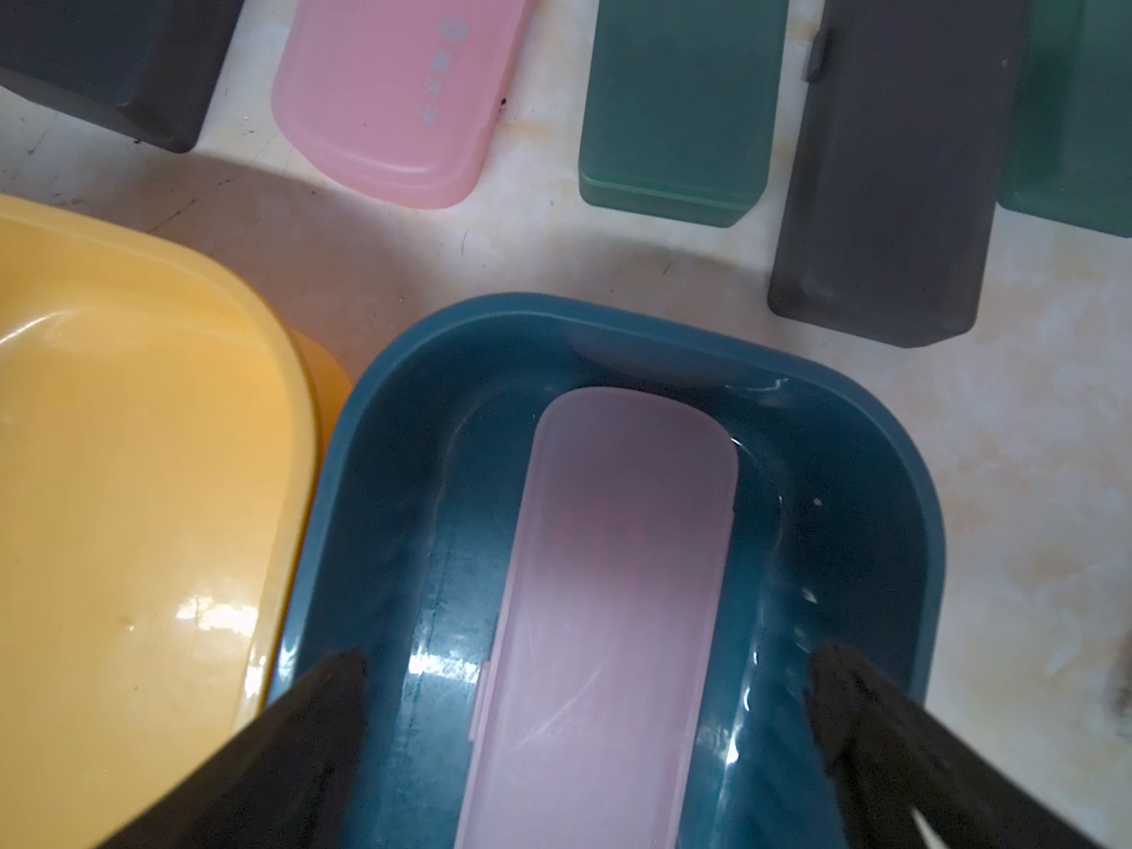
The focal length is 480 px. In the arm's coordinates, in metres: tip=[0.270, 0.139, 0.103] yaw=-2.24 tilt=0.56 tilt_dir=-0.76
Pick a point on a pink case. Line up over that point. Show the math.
Pink case: at (619, 558)
Going straight down, the gripper lands at: (583, 593)
Gap right in the picture ≈ 0.013 m
Gap up in the picture ≈ 0.011 m
Picture right, in the arm's axes = (cos(yaw), sin(yaw)) = (cos(-2.24), sin(-2.24)) = (-0.620, -0.784)
Picture up, in the arm's axes = (-sin(yaw), cos(yaw)) = (0.784, -0.620)
Move = gap right × picture right + gap up × picture up = 0.013 × (-0.620, -0.784) + 0.011 × (0.784, -0.620) = (0.001, -0.017) m
Target = tip + move = (0.270, 0.139) + (0.001, -0.017) = (0.271, 0.122) m
Distance to move = √(0.001² + (-0.017)²) = 0.017 m
Lined up already (within 0.02 m)? 0.017 < 0.02, so yes
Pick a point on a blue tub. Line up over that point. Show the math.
Blue tub: at (877, 455)
Going straight down, the gripper lands at: (583, 593)
Gap right in the picture ≈ 0.084 m
Gap up in the picture ≈ 0.046 m
Picture right, in the arm's axes = (cos(yaw), sin(yaw)) = (cos(-2.24), sin(-2.24)) = (-0.620, -0.784)
Picture up, in the arm's axes = (-sin(yaw), cos(yaw)) = (0.784, -0.620)
Move = gap right × picture right + gap up × picture up = 0.084 × (-0.620, -0.784) + 0.046 × (0.784, -0.620) = (-0.016, -0.094) m
Target = tip + move = (0.270, 0.139) + (-0.016, -0.094) = (0.254, 0.045) m
Distance to move = √((-0.016)² + (-0.094)²) = 0.095 m
Lined up already (within 0.02 m)? 0.095 ≥ 0.02, so no
